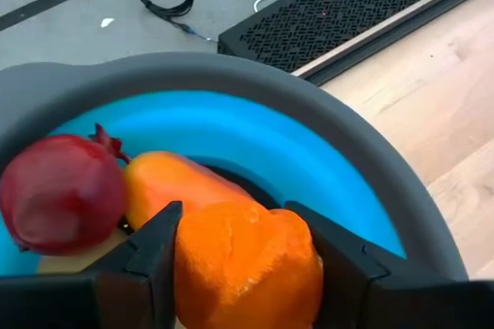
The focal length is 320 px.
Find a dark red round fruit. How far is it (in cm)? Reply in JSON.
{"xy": [60, 193], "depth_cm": 11.1}
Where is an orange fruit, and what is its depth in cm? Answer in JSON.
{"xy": [247, 261], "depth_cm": 7.3}
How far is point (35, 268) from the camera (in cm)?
13.1
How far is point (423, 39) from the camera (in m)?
0.39
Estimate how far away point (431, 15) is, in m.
0.39
